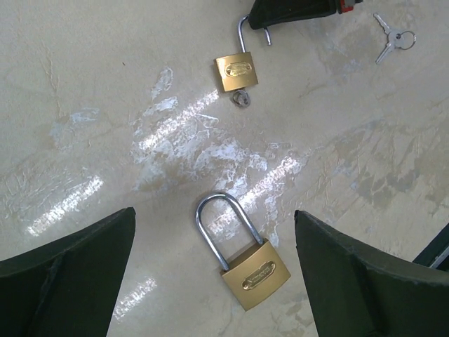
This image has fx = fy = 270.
If a scanner read this picture from top to bottom, which of the steel shackle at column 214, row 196 or the brass padlock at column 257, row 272 would get scanned first?
Answer: The steel shackle.
In standard image coordinates, where y grows downward, which of the steel shackle or the brass padlock has the smaller y value?
Answer: The steel shackle.
